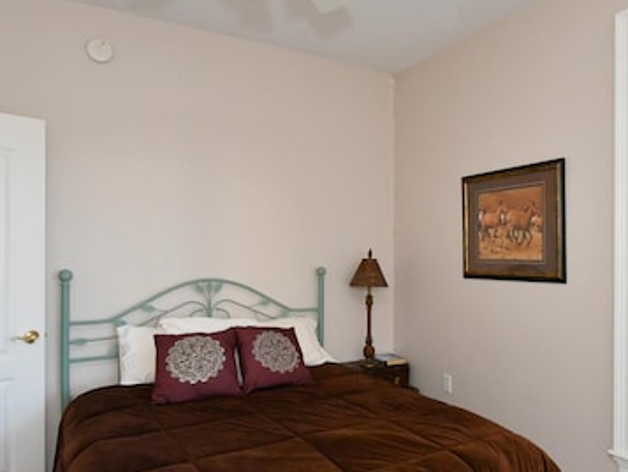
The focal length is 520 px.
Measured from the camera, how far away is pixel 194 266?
3550 mm

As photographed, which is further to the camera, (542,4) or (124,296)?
(124,296)

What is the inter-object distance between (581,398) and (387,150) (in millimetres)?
2444

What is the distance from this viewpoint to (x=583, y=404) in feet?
7.94

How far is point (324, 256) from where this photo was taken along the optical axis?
393 cm

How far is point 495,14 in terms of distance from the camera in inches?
120

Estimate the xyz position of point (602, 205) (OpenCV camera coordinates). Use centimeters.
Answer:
(143, -16, 239)

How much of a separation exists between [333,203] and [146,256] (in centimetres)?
134

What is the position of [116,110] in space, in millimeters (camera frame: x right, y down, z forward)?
(-1138, -731, 3431)

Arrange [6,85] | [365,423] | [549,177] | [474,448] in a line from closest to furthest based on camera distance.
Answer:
[474,448], [365,423], [549,177], [6,85]

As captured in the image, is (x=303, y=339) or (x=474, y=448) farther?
(x=303, y=339)

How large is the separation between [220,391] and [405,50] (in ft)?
8.39

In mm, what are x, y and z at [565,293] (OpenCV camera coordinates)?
(1336, 301, 2560)

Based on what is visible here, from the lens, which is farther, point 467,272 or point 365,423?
point 467,272

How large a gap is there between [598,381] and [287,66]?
114 inches

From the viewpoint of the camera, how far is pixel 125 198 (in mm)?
3414

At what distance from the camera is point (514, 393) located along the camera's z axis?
2845 millimetres

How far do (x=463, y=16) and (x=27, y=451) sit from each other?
3436 millimetres

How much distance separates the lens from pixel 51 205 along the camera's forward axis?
3.26 meters

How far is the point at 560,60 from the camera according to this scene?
105 inches

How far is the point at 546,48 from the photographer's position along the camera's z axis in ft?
9.07

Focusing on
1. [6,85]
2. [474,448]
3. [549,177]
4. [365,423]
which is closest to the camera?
[474,448]

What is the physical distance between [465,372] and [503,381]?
36 centimetres
